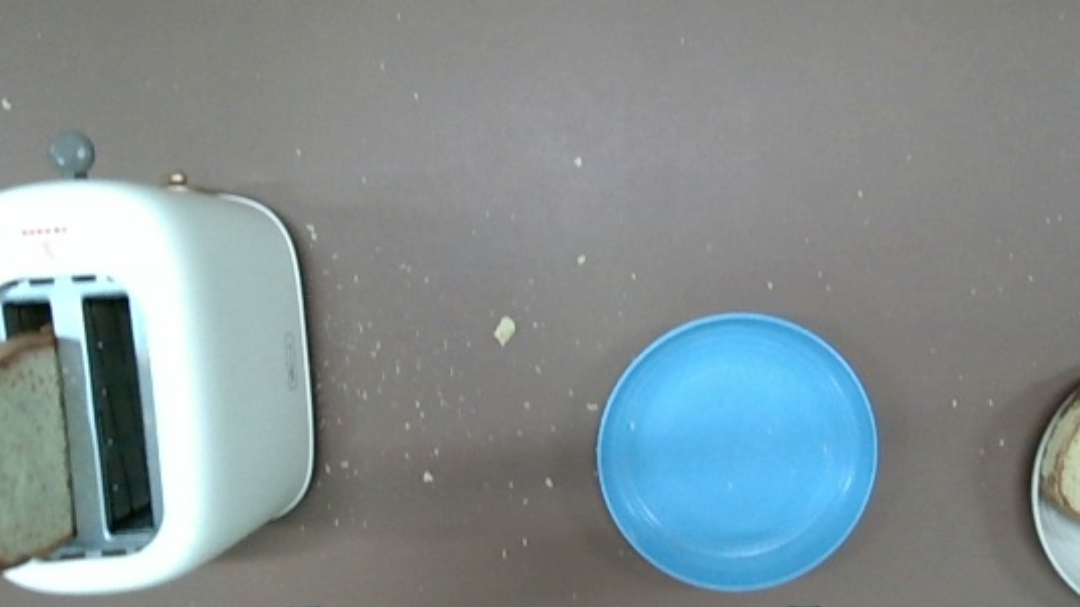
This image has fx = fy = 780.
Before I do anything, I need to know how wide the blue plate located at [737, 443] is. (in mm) roughly 197 mm
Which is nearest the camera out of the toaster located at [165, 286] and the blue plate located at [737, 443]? the toaster
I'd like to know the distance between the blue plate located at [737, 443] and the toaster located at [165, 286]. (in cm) roughly 37.7 cm
